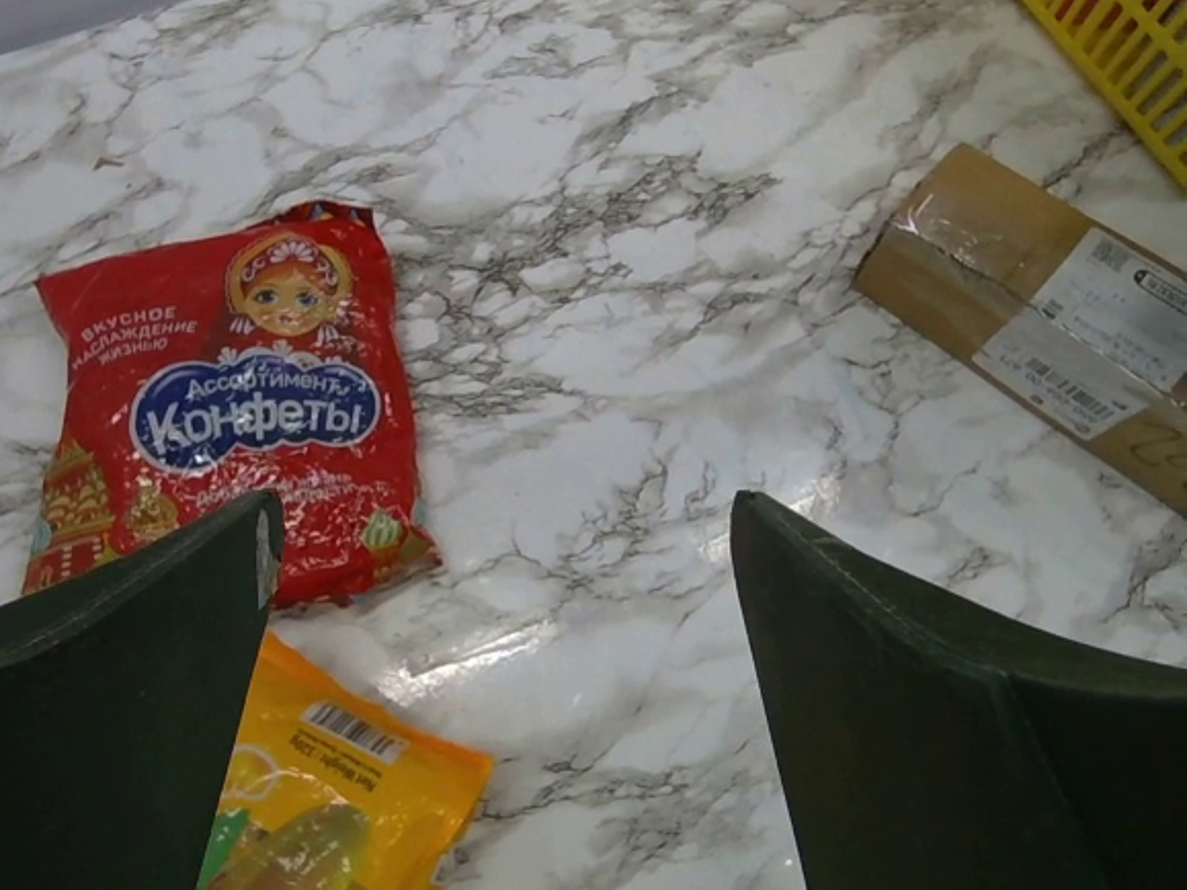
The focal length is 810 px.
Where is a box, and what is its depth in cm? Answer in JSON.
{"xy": [1067, 314], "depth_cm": 40.2}
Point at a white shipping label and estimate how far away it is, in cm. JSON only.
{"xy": [1085, 392], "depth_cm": 41.9}
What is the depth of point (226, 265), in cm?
45.7
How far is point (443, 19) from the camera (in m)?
0.597
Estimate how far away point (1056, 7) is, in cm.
54.7
